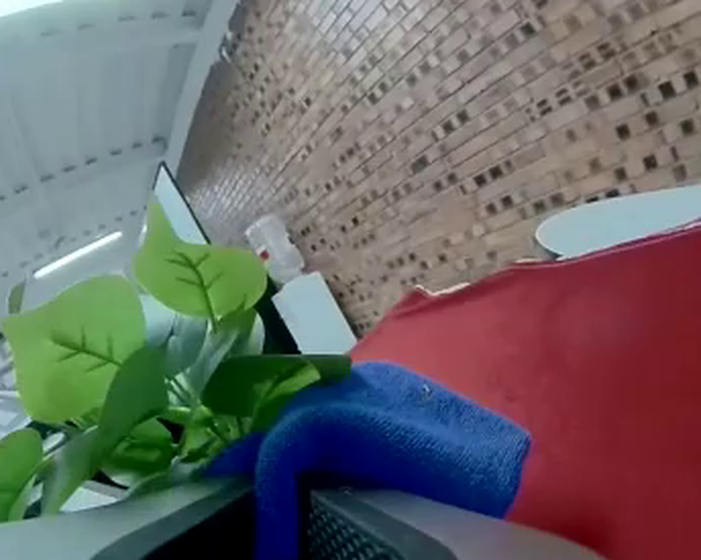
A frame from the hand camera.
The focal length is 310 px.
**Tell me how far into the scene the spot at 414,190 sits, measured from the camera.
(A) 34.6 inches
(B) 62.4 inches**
B

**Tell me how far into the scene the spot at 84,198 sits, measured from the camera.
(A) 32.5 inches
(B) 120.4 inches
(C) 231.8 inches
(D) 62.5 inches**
B

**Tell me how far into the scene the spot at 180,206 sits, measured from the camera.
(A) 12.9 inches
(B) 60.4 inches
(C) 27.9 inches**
B

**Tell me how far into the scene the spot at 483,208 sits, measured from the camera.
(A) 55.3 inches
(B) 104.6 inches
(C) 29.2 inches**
A

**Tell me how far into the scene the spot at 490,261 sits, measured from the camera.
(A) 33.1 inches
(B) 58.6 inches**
B

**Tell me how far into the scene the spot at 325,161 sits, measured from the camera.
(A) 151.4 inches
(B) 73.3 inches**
B

